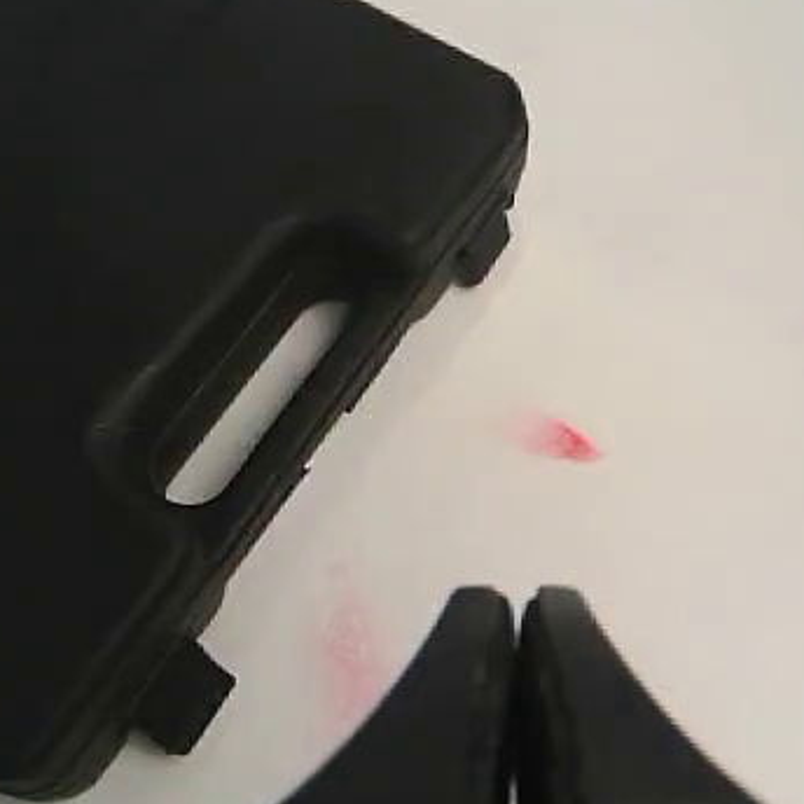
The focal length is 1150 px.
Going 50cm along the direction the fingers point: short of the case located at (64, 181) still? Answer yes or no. No
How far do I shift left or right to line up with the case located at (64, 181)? 14.0cm to the left
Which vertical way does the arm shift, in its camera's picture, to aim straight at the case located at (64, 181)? Up
